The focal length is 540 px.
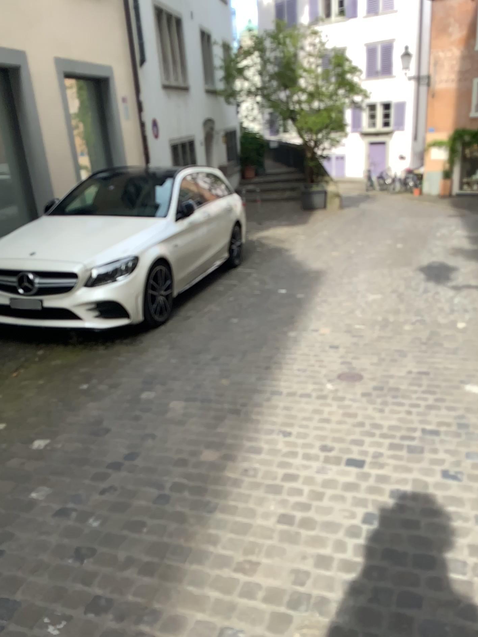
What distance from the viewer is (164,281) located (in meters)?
4.97

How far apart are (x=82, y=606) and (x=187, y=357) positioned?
2476mm

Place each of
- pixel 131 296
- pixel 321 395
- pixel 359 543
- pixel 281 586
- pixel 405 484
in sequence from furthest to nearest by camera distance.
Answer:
pixel 131 296
pixel 321 395
pixel 405 484
pixel 359 543
pixel 281 586

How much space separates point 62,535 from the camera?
7.57 ft

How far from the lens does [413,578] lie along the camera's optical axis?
6.40 ft

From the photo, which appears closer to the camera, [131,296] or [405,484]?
[405,484]

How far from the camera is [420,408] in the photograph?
321cm

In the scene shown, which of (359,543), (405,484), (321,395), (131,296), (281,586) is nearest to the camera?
(281,586)

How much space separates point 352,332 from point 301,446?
1964 mm

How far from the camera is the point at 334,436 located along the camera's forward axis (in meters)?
2.96

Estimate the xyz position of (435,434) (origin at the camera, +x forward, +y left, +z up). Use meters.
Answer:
(2.92, -1.07, -0.63)

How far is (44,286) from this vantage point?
14.9 feet

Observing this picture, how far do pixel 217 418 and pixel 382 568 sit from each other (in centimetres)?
145

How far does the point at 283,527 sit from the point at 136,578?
0.63 m

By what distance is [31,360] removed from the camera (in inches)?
177

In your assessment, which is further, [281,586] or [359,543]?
[359,543]

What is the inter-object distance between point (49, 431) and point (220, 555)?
1.56 m

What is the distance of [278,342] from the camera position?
4492 mm

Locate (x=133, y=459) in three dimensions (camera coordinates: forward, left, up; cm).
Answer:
(287, 56, -75)

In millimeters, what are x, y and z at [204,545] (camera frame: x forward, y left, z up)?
(2194, 139, -925)

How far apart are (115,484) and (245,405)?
1.03 meters

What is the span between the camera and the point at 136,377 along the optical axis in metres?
3.97
